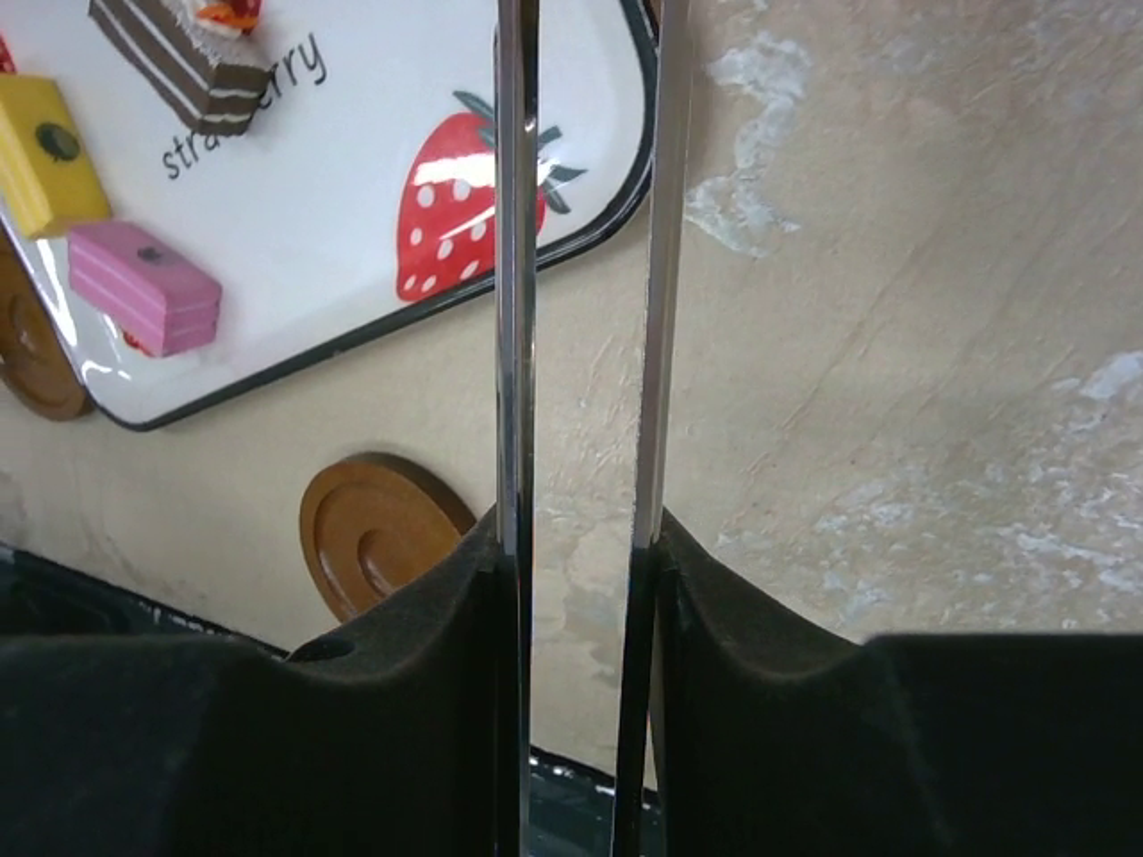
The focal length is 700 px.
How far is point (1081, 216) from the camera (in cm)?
17.4
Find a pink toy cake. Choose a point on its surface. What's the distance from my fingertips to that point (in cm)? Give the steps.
Where the fingertips would meet: pixel (578, 512), depth ≈ 15.0 cm
Pink toy cake: pixel (150, 286), depth ≈ 29.8 cm
Ahead = object depth − fingertip depth = 29.8 − 15.0 = 14.8 cm
Right of the fingertips ≈ -18.5 cm
Down from the fingertips ≈ -8.1 cm
Distance = √(ahead² + right² + down²) = √(14.8² + (-18.5)² + (-8.1)²) = 25.0 cm
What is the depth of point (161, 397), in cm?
35.3
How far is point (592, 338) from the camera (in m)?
0.247
